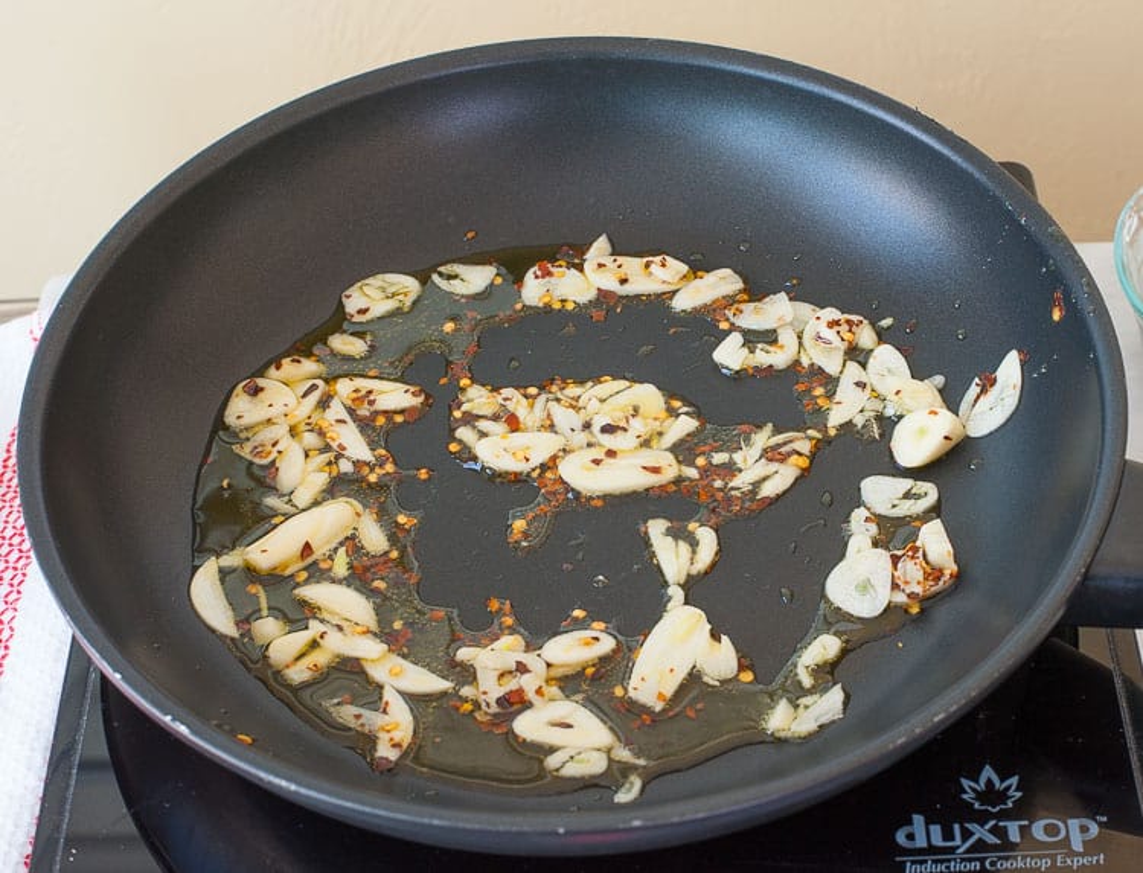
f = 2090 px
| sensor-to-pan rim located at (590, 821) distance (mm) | 442 |
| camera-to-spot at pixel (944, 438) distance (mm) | 556 |
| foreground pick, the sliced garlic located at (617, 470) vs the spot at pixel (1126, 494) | spot at pixel (1126, 494) |
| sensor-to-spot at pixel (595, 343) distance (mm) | 603 |
